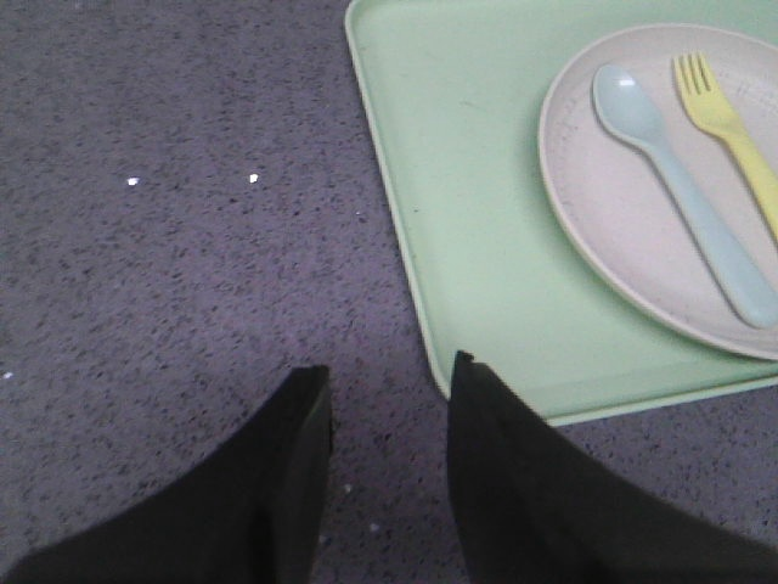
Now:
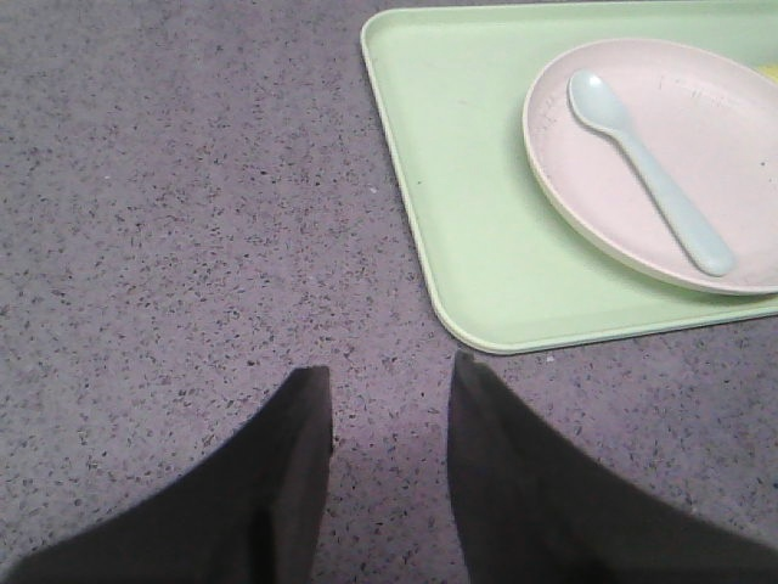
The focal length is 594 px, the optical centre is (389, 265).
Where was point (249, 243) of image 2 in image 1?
[213, 296]
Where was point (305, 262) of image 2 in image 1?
[280, 318]
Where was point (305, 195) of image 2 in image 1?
[283, 228]
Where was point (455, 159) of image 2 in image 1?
[458, 180]
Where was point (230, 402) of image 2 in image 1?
hidden
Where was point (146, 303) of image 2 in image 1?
[88, 379]
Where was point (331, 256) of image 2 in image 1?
[310, 309]
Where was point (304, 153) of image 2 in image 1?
[281, 174]
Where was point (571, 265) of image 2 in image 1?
[593, 317]
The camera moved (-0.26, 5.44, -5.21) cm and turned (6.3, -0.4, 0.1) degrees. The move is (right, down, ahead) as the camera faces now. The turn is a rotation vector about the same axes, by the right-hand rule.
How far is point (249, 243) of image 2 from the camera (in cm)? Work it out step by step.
Match in image 1: (213, 296)
Lens distortion: small
Corrected for the turn = (213, 296) rotated by (-6.3, 0.4, -0.1) degrees = (216, 362)
Shift in y = 362 − 243 = 119 px
Pixels from centre = 362 − 265 = 97 px
Depth = (focal length × move down − pixels from centre × move ahead) ÷ shift = (594 × 5.44 − 97 × (-5.21)) ÷ 119 = (3231.36 − (-505.37)) ÷ 119 = 3736.73 ÷ 119 = 31.4 cm
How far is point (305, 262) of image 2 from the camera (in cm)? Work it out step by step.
Match in image 1: (280, 318)
Lens distortion: small
Corrected for the turn = (280, 318) rotated by (-6.3, 0.4, -0.1) degrees = (283, 385)
Shift in y = 385 − 262 = 123 px
Pixels from centre = 385 − 265 = 120 px
Depth = (focal length × move down − pixels from centre × move ahead) ÷ shift = (594 × 5.44 − 120 × (-5.21)) ÷ 123 = (3231.36 − (-625.2)) ÷ 123 = 3856.56 ÷ 123 = 31.4 cm
